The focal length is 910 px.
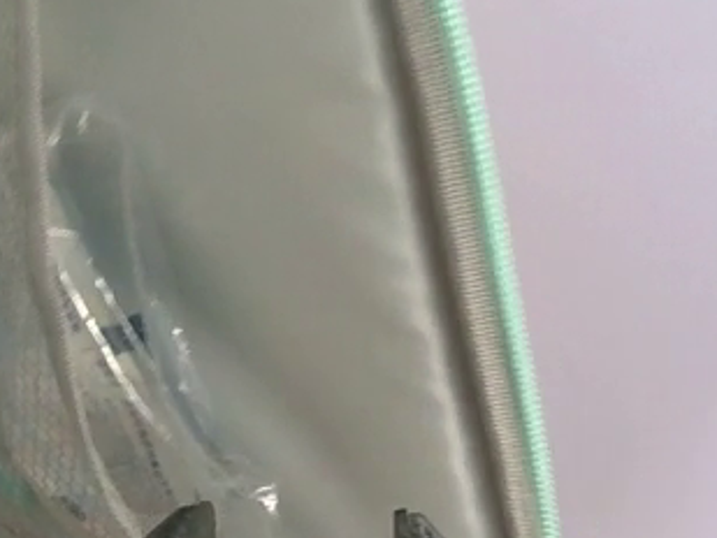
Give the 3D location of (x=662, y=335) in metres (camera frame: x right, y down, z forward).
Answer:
(0.231, 0.051, 0.689)

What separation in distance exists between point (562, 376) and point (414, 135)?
1.890 feet

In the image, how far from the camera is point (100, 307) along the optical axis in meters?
0.186

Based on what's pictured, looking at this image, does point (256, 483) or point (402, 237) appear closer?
point (402, 237)

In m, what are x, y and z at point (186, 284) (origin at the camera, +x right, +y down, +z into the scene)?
(-0.036, 0.003, 0.189)

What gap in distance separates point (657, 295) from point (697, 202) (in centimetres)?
7.4

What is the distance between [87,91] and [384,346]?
0.262 feet

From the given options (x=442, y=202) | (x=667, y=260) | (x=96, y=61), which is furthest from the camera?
(x=667, y=260)

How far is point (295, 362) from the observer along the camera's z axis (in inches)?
7.25

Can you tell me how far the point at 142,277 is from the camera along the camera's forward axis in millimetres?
189

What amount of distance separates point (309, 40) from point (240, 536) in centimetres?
10.5

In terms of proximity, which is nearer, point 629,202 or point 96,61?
point 96,61

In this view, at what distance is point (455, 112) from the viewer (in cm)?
16.1

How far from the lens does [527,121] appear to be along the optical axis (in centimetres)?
72.2

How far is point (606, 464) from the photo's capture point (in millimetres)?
699

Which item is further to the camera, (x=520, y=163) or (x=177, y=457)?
(x=520, y=163)

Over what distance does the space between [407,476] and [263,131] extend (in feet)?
0.241

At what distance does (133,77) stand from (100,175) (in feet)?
0.068

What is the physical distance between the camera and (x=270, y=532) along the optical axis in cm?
19.4

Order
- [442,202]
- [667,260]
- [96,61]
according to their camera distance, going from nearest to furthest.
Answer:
[442,202] < [96,61] < [667,260]

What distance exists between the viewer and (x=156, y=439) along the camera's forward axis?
0.191 meters

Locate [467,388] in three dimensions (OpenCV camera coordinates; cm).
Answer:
(2.1, 2.3, 17.3)

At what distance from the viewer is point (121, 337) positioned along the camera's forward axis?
18.8 cm
